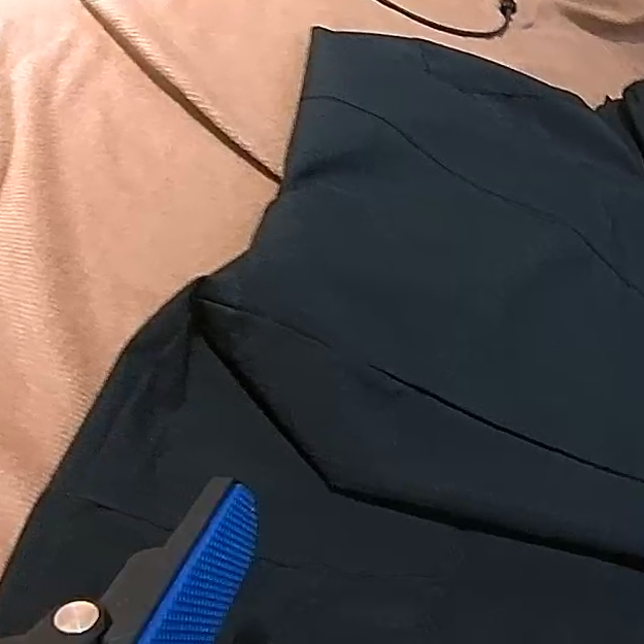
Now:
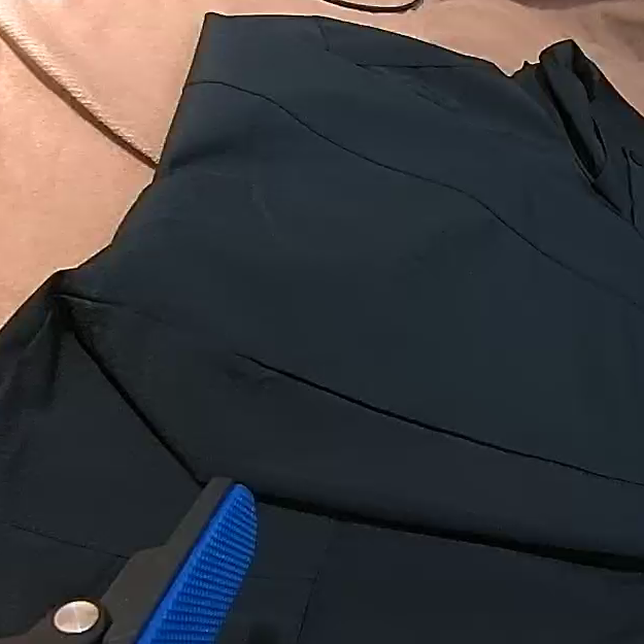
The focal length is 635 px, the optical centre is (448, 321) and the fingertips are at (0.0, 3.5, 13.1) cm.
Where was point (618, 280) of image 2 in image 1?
out of view
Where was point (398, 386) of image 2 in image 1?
[512, 405]
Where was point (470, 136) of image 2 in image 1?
[562, 167]
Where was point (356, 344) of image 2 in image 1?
[474, 363]
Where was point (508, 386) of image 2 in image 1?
[604, 409]
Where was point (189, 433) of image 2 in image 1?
[324, 441]
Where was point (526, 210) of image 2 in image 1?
[612, 241]
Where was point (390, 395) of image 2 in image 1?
[508, 413]
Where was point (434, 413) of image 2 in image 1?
[546, 432]
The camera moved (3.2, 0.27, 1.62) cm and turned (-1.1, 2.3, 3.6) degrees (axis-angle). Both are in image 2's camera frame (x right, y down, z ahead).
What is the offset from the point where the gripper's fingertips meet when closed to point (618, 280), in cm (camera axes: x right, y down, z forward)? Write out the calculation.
In image 1: out of view, so can't triangulate
Depth by eye ≈ 30.9 cm
Right of the camera ≈ 8.5 cm
Down from the camera ≈ -2.1 cm
Offset = (right, down, depth) - fingertips = (8.5, -2.1, 30.9) - (0.0, 3.5, 13.1) = (8.5, -5.6, 17.8) cm
Would the fingertips close on that exact spot? no
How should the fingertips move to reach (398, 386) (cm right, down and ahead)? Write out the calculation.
In image 1: (512, 405)
Lens distortion: small
With the camera's turn undone = (512, 405) rotated by (1.1, -2.3, -3.6) degrees = (491, 389)
Shift in x = 491 - 398 = 93 px
Pixels from centre = 491 - 448 = 43 px
Depth = (focal length · move right - pixels from centre · move ahead) / shift = (635 · 3.2 - 43 · 1.62) / 93 = (2032 - 69.66) / 93 = 1962.34 / 93 = 21.1 cm
Right of the camera = (x - centre x) · depth / focal length = (398 - 448) · 21.1 / 635 = -1.7 cm
Down from the camera = (y - centre y) · depth / focal length = (386 - 321) · 21.1 / 635 = 2.2 cm
Offset = (right, down, depth) - fingertips = (-1.7, 2.2, 21.1) - (0.0, 3.5, 13.1) = (-1.7, -1.3, 8.0) cm
Would the fingertips close on that exact spot? no
